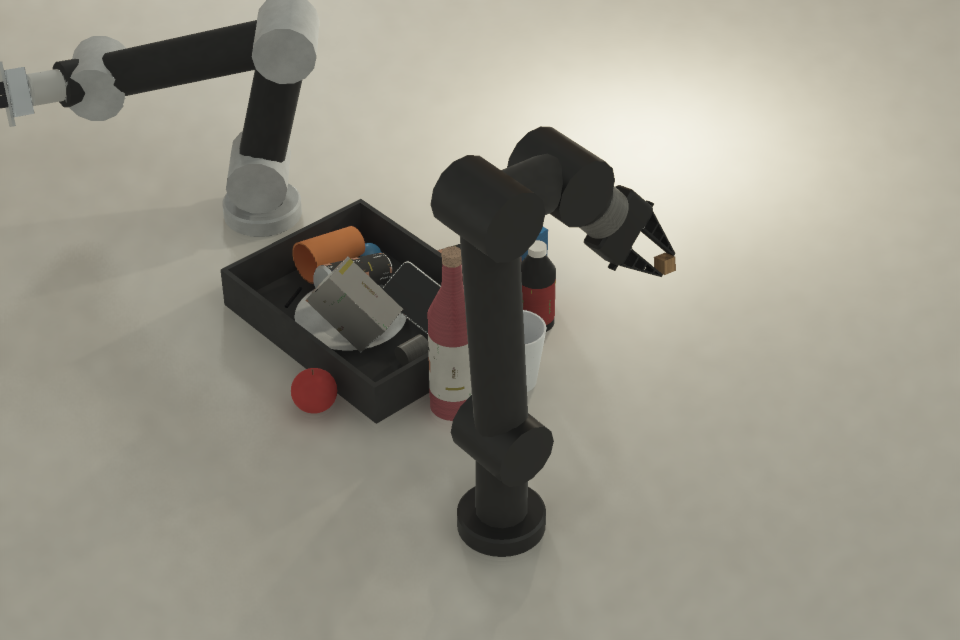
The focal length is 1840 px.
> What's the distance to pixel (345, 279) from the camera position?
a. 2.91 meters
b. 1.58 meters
a
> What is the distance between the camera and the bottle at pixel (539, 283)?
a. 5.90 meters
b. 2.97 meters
b
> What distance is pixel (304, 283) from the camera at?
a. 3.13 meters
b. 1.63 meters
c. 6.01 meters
a
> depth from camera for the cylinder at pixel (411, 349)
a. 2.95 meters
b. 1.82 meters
a
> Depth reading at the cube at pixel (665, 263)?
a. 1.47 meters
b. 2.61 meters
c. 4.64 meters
b
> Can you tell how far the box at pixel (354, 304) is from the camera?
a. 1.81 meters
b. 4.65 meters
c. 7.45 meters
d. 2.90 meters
d
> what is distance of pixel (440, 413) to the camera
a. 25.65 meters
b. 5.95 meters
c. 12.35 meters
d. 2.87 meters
d
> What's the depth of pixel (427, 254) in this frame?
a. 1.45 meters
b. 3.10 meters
b
